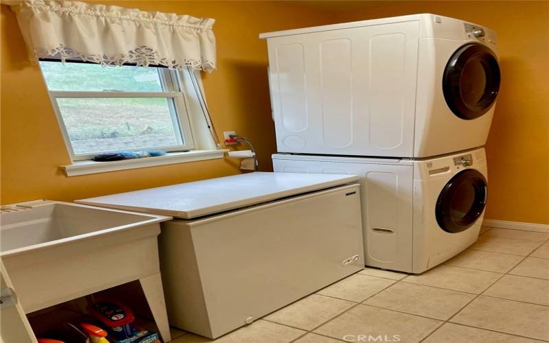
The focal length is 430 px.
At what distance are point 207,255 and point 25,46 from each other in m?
1.47

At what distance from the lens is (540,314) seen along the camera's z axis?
1912 millimetres

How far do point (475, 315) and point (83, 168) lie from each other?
7.07 ft

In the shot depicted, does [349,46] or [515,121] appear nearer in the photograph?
[349,46]

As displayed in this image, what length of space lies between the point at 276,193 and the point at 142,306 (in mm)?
898

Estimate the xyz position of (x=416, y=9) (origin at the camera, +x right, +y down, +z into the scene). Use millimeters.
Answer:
(1182, -1347, 3547)

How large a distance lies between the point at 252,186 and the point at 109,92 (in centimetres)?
114

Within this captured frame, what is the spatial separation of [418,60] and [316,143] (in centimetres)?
82

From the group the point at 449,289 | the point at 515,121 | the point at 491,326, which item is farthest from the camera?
the point at 515,121

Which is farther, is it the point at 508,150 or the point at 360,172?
the point at 508,150

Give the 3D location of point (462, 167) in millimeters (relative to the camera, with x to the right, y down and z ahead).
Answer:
(1149, -23, 2617)

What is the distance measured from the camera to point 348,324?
196 cm

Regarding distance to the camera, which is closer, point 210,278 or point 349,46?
point 210,278

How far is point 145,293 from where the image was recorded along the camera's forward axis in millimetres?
1839

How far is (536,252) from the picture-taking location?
8.97 ft

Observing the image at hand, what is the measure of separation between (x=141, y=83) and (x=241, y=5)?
985 mm

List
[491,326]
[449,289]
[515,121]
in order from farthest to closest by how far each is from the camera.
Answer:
[515,121] → [449,289] → [491,326]

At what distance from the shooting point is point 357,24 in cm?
247

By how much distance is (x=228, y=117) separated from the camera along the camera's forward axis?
3201 millimetres

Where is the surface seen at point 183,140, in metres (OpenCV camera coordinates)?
(-0.66, -0.23, 3.12)

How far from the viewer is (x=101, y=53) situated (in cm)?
241

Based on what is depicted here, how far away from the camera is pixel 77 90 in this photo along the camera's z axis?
2.59m

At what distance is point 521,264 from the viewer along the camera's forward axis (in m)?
2.55
